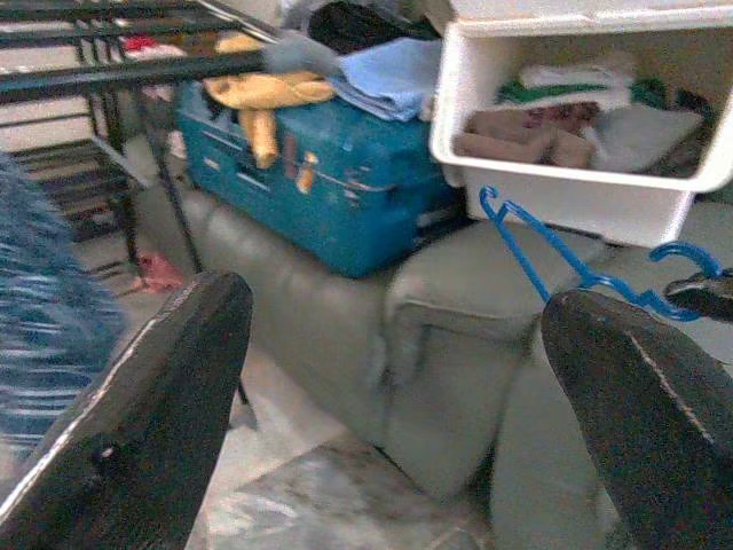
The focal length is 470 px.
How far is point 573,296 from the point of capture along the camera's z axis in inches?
3.72

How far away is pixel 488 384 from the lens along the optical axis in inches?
25.01

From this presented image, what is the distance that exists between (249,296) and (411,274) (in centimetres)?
57.1

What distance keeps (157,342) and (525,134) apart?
692 millimetres

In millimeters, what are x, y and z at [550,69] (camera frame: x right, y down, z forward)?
(294, -337, 753)

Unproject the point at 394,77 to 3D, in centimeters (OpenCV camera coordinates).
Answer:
(3.7, -32.4, 75.6)

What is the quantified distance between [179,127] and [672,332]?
102.5cm

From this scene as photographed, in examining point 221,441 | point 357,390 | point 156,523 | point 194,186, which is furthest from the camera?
point 194,186

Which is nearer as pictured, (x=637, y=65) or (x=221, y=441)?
(x=221, y=441)

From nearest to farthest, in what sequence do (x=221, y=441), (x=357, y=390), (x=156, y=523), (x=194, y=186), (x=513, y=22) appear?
1. (x=156, y=523)
2. (x=221, y=441)
3. (x=513, y=22)
4. (x=357, y=390)
5. (x=194, y=186)

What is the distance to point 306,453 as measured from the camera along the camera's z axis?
97.2 centimetres

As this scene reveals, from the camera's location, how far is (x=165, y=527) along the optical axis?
6.6cm

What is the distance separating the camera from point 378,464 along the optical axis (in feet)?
3.14

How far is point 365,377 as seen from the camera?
760 millimetres

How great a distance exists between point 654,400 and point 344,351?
0.72 metres

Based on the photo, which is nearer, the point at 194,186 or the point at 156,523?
the point at 156,523

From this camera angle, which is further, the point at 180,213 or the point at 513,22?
the point at 180,213

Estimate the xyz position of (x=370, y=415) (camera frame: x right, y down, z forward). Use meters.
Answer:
(-0.003, 0.264, 0.854)

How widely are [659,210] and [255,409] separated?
0.88 metres

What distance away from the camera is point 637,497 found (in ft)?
0.23

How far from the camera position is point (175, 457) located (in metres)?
0.07

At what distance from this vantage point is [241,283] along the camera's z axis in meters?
0.09

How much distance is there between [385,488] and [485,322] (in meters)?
0.51
